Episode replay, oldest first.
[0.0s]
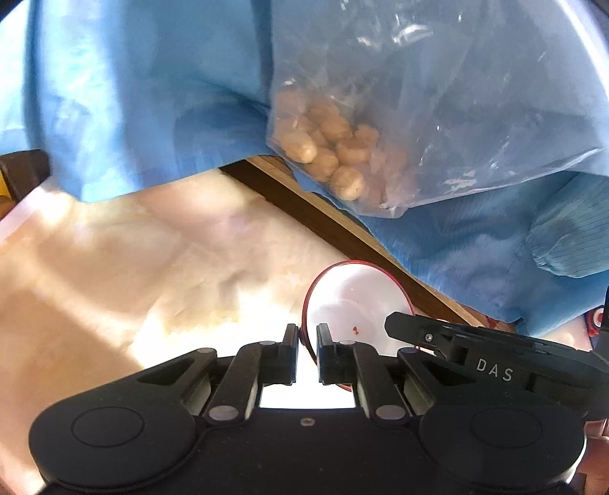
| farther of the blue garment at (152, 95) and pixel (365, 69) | The blue garment at (152, 95). |
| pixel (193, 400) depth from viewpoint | 6.7 cm. |
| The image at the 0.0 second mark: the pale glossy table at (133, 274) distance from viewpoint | 19.8 cm. |
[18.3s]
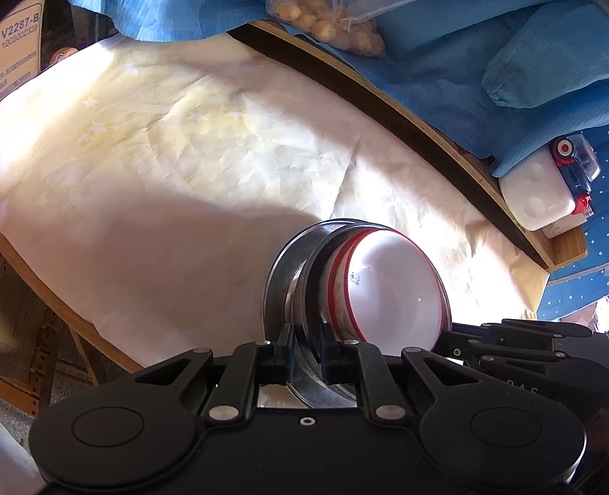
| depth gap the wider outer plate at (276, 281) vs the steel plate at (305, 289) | 2.7 cm. |
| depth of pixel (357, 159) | 31.3 cm. |
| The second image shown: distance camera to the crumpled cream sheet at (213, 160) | 24.0 cm. |
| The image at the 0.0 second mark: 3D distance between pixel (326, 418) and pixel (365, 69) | 15.8 cm. |
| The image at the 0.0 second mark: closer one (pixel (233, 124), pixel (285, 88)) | Pixel (285, 88). |
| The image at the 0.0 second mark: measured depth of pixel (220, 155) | 23.7 cm. |
